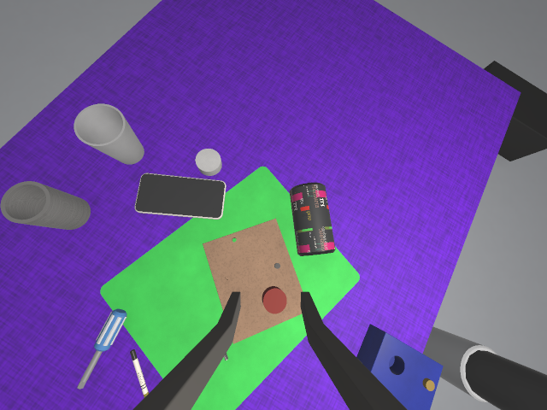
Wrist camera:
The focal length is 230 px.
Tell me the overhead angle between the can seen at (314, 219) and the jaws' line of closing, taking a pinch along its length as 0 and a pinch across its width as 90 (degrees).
83°.
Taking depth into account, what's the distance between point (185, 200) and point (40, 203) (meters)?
0.212 m.
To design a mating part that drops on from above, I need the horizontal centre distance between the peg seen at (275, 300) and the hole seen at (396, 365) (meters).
0.217 m.
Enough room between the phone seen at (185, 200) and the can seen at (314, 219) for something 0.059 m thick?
Yes.
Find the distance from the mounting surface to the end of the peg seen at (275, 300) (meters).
0.027 m.
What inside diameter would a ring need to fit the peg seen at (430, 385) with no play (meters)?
0.015 m.
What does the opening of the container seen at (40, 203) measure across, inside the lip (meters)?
0.049 m.
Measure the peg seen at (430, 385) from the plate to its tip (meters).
0.007 m.
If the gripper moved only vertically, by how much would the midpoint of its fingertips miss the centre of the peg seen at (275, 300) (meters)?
0.058 m.
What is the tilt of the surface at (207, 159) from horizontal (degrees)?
0°.
